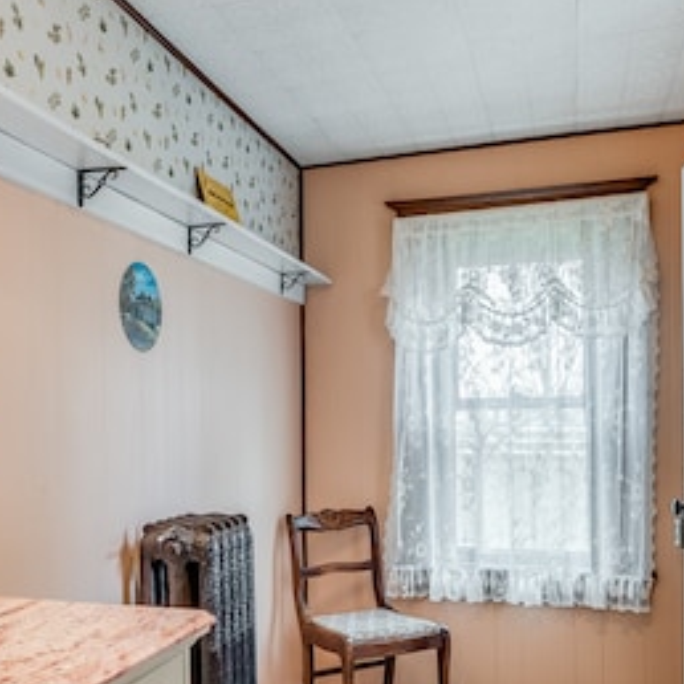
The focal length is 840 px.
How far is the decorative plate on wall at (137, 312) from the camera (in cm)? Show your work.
Edges: (138, 261), (143, 353)
True size ~ 26.8 cm
Apparent size = sqrt((143 - 138)**2 + (353 - 261)**2) = 92 px
Depth = focal length * true size / apparent size = 840 * 26.8 / 92 = 244.7 cm
